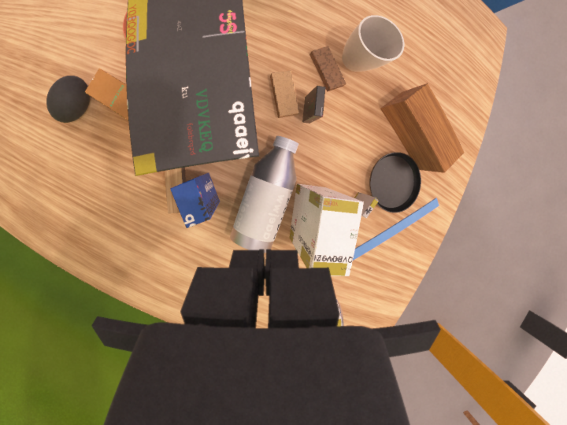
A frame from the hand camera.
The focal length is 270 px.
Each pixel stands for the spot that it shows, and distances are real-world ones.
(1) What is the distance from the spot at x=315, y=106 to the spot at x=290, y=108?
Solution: 5.2 centimeters
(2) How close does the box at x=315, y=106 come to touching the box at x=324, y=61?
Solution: 2.4 centimeters
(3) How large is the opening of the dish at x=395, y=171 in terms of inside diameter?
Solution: 8.8 centimeters
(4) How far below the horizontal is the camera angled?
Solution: 76°
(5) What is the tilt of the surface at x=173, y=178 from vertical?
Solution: 90°
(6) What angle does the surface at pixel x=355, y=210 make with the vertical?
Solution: 90°
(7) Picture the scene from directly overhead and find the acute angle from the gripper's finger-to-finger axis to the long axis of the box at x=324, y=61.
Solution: 66°
